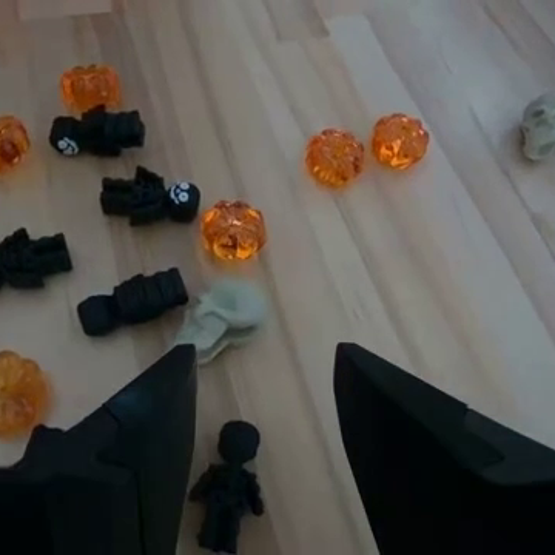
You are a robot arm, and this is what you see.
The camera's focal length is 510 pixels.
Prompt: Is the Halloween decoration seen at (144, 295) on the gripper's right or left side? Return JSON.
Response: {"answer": "left"}

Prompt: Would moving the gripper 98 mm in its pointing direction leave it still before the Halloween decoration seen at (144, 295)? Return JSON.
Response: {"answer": false}

